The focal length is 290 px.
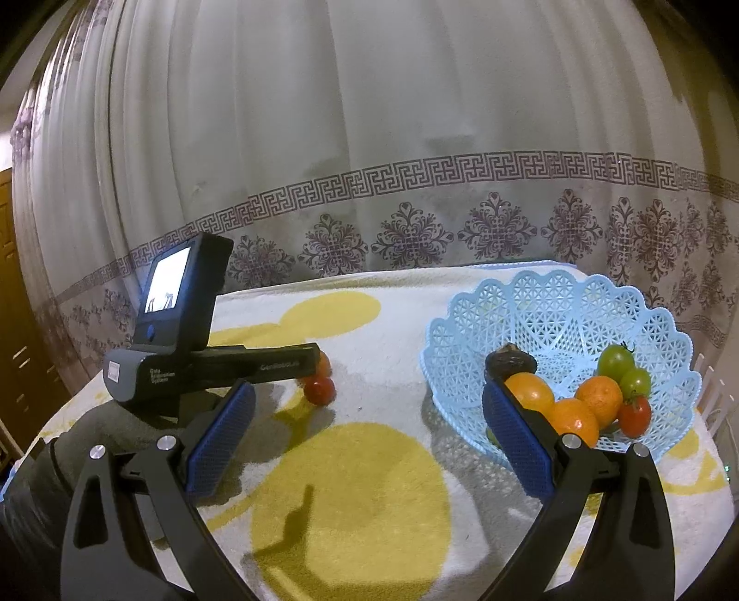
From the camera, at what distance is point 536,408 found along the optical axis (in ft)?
0.468

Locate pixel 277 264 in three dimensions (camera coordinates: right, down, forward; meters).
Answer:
(-0.182, -0.080, 0.556)

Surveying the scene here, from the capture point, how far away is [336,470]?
0.569ft

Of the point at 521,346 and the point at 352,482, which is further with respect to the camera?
the point at 521,346

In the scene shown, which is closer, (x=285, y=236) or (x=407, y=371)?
(x=407, y=371)

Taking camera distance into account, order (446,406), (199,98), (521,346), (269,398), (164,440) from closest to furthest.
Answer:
(164,440) < (446,406) < (521,346) < (269,398) < (199,98)

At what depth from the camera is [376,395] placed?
0.768 feet

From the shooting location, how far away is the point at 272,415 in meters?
0.237

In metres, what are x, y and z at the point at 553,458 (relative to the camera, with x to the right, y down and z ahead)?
(0.054, 0.045, 0.060)

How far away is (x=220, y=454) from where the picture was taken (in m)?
0.076

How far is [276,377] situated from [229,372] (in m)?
0.034

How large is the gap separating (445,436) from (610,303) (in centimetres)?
19.3

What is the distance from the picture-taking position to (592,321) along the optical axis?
203 mm

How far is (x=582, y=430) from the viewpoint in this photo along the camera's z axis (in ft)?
0.364

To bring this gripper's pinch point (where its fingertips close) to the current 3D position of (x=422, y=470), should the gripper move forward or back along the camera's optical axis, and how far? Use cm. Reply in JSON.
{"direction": "forward", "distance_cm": 2.8}

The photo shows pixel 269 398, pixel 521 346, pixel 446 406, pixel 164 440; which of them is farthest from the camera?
pixel 269 398

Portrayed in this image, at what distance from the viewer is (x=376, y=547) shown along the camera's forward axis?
11.5cm

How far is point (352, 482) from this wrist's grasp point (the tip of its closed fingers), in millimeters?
90

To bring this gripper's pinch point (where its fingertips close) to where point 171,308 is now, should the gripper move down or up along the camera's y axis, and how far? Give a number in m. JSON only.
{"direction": "up", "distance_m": 0.034}

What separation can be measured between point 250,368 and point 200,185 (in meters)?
0.526

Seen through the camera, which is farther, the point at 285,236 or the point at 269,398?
the point at 285,236

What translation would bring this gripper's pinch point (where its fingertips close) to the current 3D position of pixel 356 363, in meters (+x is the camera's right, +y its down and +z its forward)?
(-0.012, 0.024, 0.151)

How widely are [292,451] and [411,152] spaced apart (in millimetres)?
445

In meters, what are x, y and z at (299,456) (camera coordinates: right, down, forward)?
(-0.052, 0.117, 0.191)

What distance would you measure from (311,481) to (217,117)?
0.605m

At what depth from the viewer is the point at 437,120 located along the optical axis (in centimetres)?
38.4

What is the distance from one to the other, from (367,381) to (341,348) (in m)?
0.067
